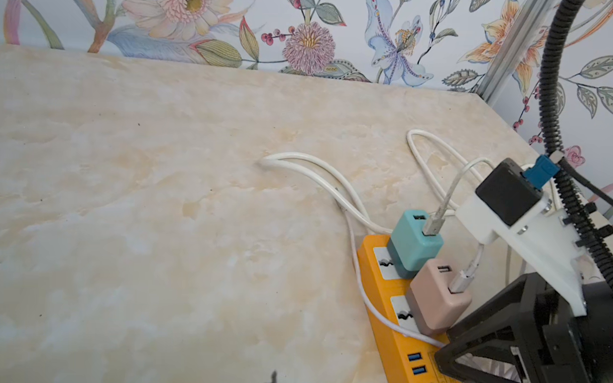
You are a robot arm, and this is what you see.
<question>Let me check the distance from the point at (448, 298) to the point at (566, 354). Use mm.</question>
<answer>84 millimeters</answer>
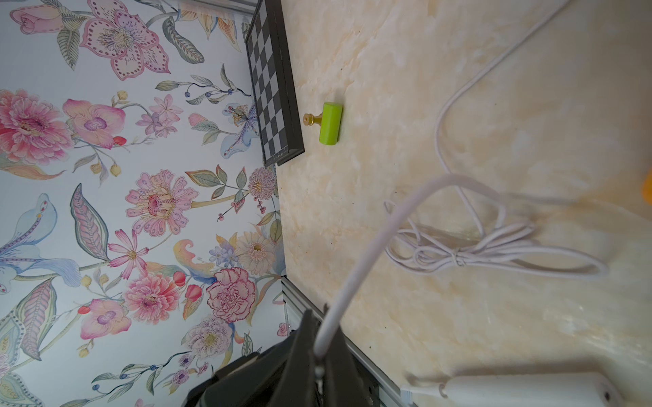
<question>Let me check the distance from the point at (280, 20) to the point at (156, 102). Use mm.</question>
<answer>341 millimeters</answer>
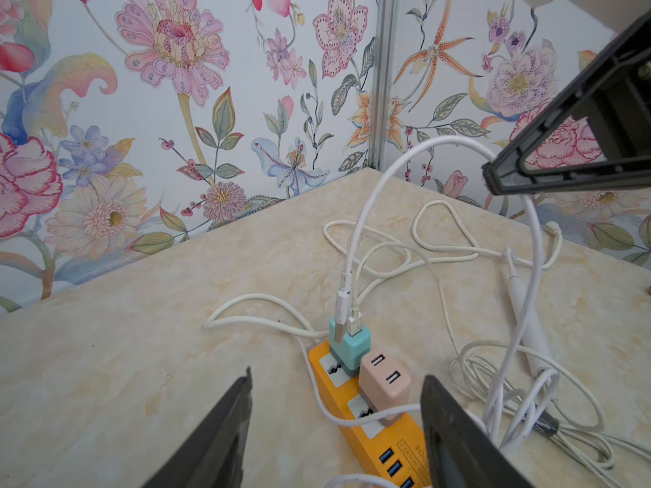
<question>Let me check the distance from the point at (163, 338) to the point at (205, 203). Use mm.</question>
<answer>271 millimeters</answer>
